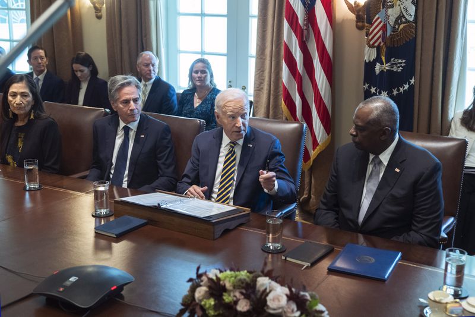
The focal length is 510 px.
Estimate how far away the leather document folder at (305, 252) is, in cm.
180.3
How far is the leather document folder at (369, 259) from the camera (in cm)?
172.5
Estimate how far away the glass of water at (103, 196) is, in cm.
224.4
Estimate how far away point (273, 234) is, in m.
1.859
